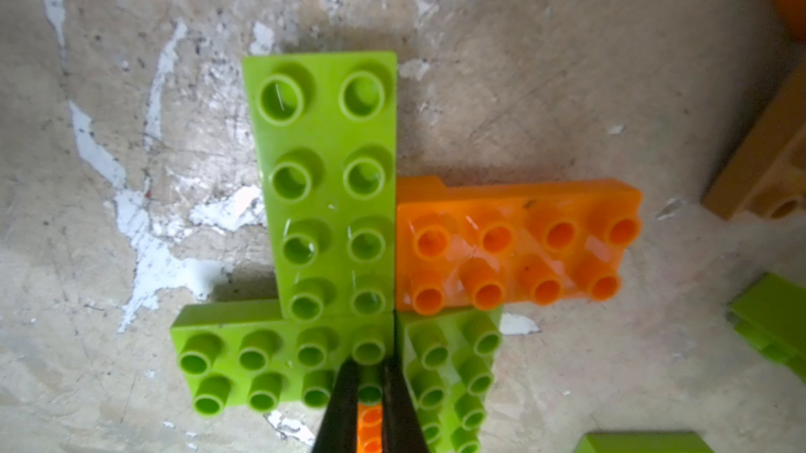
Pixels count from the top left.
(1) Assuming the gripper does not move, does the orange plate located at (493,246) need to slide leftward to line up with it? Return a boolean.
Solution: true
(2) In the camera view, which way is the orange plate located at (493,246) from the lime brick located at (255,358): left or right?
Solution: right
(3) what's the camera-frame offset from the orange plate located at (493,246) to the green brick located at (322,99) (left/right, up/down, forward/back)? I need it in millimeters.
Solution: left 42, up 31, back 15
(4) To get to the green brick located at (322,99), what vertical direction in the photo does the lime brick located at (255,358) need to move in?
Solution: up
